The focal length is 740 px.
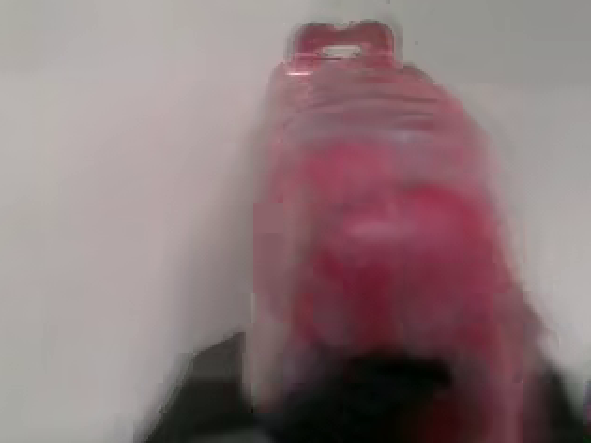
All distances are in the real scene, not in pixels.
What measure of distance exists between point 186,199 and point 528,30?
6.3 centimetres

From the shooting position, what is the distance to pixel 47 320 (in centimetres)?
9.3

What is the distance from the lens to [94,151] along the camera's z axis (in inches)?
3.72

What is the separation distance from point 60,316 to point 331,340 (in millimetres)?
48

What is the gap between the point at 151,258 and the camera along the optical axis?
0.321 feet

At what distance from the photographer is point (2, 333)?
0.298ft

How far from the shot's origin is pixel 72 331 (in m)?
0.094

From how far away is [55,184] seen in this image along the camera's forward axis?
93 mm

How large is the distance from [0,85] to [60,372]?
0.119 feet

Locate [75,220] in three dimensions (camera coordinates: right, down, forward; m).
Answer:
(-0.028, 0.000, 0.094)

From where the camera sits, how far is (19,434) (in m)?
0.092

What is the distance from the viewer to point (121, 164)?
9.6 cm

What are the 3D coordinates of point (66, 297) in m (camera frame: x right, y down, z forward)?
(-0.029, 0.010, 0.094)

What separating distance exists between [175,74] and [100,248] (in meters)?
0.025

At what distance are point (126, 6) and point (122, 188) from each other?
23mm

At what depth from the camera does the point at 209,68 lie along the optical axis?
0.328ft

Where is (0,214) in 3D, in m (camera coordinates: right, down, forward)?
(-0.036, -0.001, 0.090)
